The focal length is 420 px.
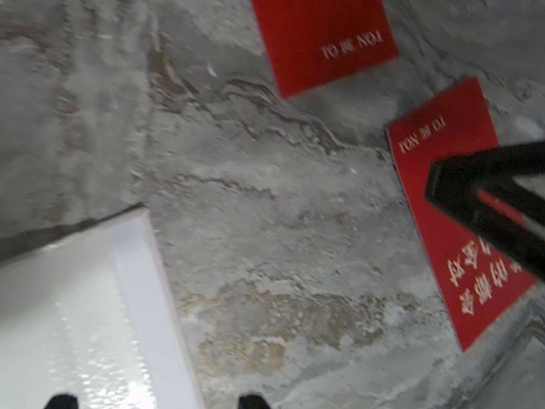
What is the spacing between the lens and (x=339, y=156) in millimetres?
257

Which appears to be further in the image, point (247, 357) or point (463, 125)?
point (463, 125)

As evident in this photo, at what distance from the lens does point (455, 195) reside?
0.166 meters

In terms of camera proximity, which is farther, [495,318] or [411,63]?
[495,318]

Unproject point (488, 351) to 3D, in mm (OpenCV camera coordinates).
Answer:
(135, 90, 327)

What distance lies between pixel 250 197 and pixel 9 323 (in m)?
0.126

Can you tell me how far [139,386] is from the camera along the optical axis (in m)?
0.175

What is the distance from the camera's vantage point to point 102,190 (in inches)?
6.81

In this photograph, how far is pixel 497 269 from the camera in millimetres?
337

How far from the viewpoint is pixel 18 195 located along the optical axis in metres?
0.151

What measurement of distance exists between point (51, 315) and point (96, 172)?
0.195 feet

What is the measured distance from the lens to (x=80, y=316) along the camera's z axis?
158 millimetres

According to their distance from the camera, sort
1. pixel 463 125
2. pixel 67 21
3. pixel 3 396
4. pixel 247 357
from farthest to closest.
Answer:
1. pixel 463 125
2. pixel 247 357
3. pixel 67 21
4. pixel 3 396

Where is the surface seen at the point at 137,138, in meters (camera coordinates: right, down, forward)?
(-0.062, -0.029, 0.184)

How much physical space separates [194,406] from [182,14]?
176 millimetres

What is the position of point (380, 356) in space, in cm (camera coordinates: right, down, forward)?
(5.7, 8.1, 26.9)

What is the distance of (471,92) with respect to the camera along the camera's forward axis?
0.332 metres

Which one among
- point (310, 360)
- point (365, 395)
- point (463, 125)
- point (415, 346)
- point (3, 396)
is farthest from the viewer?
point (463, 125)

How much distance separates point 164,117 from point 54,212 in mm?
66

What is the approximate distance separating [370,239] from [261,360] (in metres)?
0.095

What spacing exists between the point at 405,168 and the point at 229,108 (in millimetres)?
126

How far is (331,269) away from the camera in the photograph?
0.822ft

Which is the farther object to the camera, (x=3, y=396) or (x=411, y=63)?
(x=411, y=63)
